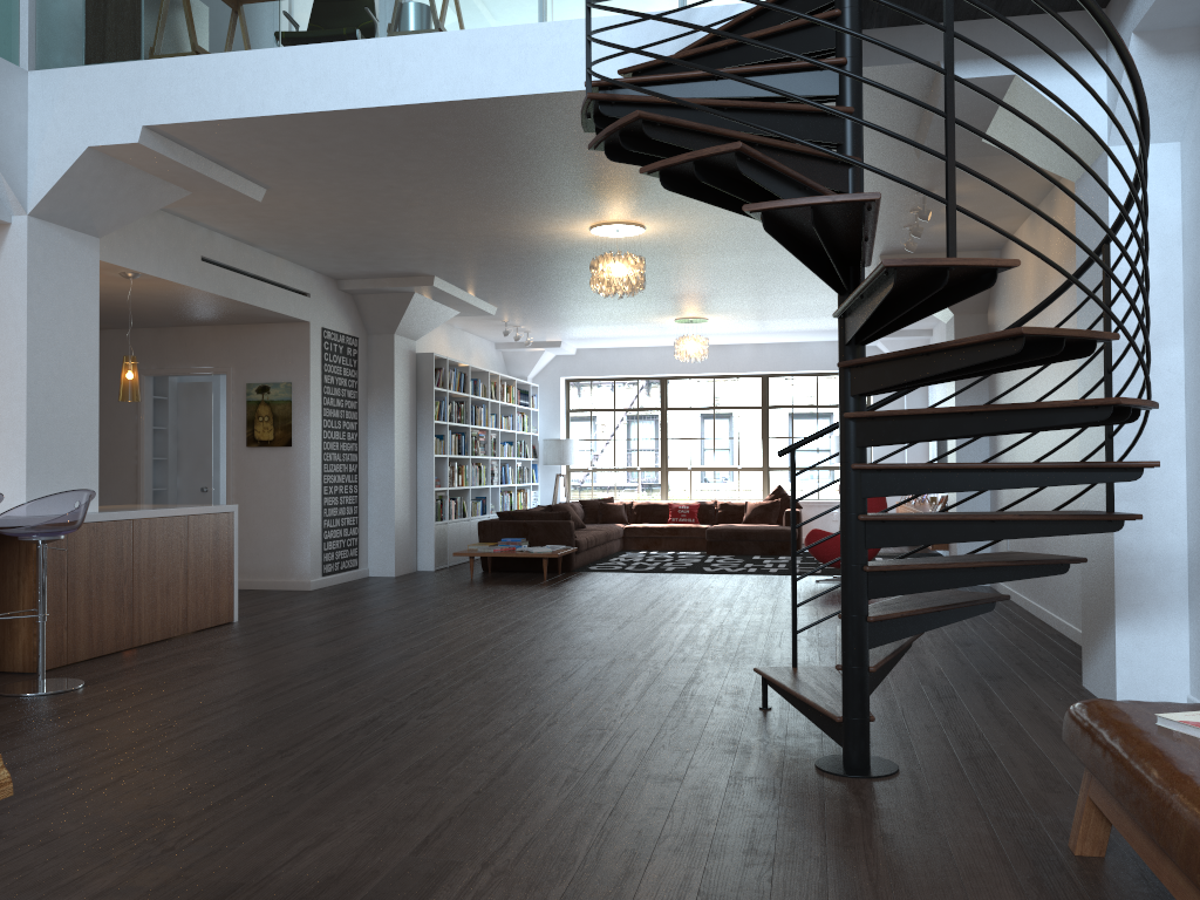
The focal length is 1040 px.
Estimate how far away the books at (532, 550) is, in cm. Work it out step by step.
Edges: (516, 550), (552, 549)
True span ≈ 37.1 cm
Span in the image = sqrt((552 - 516)^2 + (550 - 549)^2) = 36 px
Distance from the camera = focal length * true span / span in the image = 1040 * 37.1 / 36 = 1071.8 cm
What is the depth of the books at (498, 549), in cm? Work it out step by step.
Edges: (476, 547), (515, 550)
True span ≈ 40.2 cm
Span in the image = sqrt((515 - 476)^2 + (550 - 547)^2) = 39 px
Distance from the camera = focal length * true span / span in the image = 1040 * 40.2 / 39 = 1072.0 cm
